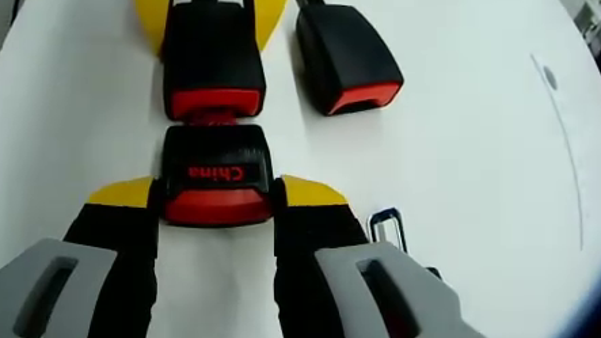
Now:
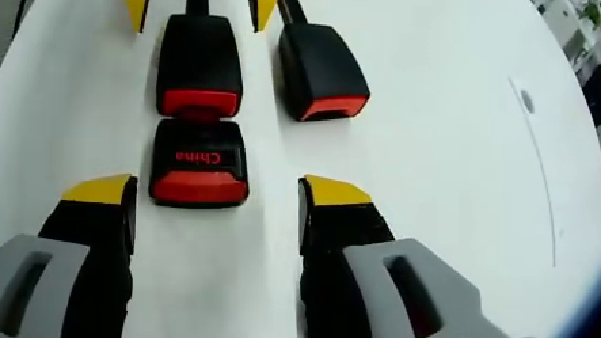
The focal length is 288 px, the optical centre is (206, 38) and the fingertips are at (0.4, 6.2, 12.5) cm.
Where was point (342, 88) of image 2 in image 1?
[372, 76]
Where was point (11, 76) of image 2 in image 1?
[8, 80]
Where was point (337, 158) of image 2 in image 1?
[368, 152]
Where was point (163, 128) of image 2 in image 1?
[172, 136]
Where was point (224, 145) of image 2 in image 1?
[245, 155]
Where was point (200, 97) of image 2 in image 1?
[215, 96]
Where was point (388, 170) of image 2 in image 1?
[420, 160]
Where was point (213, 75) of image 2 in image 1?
[230, 72]
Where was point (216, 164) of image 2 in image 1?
[238, 181]
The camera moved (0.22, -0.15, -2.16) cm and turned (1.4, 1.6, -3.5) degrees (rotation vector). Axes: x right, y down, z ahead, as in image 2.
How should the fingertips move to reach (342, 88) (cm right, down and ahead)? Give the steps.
Same point in image 1: (372, 76)
Lens distortion: too large to triangulate
Depth by eye ~ 16.6 cm
Right of the camera ~ 8.6 cm
Down from the camera ~ 3.2 cm
From the fingertips = (right, down, depth) - fingertips = (8.6, 3.2, 16.6) - (0.4, 6.2, 12.5) = (8.2, -3.0, 4.1) cm
Is that point where the fingertips would close? no
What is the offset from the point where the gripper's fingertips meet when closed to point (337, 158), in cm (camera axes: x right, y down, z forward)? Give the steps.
Same point in image 1: (368, 152)
Lens distortion: too large to triangulate
Depth by eye ~ 16.5 cm
Right of the camera ~ 8.7 cm
Down from the camera ~ 7.9 cm
From the fingertips = (right, down, depth) - fingertips = (8.7, 7.9, 16.5) - (0.4, 6.2, 12.5) = (8.3, 1.7, 4.0) cm
Is that point where the fingertips would close? no
